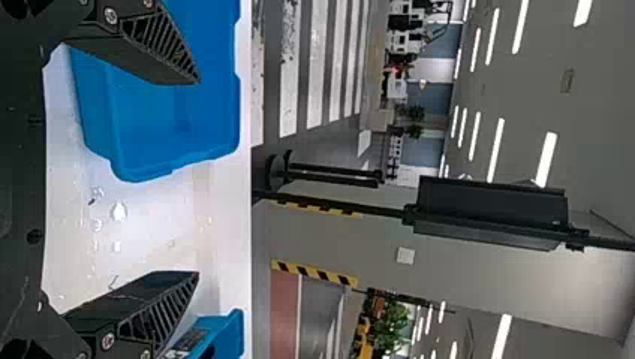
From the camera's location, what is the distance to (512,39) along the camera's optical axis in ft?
19.09

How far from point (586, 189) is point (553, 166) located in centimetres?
74.9

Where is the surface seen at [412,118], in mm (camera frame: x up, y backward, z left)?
(2172, -11816, -3453)

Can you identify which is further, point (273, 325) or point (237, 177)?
point (273, 325)

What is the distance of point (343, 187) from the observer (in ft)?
9.77

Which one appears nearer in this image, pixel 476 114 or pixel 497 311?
pixel 497 311

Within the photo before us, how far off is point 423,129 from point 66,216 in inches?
486.66

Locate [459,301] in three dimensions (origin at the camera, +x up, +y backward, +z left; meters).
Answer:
(-0.962, -2.510, -1.099)

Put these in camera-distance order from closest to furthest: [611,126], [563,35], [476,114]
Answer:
[611,126], [563,35], [476,114]

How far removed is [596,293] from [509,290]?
0.53 meters

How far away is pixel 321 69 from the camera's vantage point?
11.984 feet

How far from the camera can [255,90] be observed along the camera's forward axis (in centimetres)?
228.4

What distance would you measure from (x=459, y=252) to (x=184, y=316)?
90.06 inches

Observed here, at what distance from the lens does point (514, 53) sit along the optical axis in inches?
222.09

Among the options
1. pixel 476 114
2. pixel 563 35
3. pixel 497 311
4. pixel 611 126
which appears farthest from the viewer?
pixel 476 114

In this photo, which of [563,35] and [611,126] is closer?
[611,126]

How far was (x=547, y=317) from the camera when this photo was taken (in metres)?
2.35

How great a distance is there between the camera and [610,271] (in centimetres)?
216.1

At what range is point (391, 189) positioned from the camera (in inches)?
120.02

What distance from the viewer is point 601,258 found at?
84.97 inches

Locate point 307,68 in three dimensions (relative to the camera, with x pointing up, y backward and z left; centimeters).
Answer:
(111.0, -325.1, 10.2)

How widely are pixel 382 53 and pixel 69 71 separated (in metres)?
7.37

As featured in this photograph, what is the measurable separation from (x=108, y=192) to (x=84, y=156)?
0.182ft
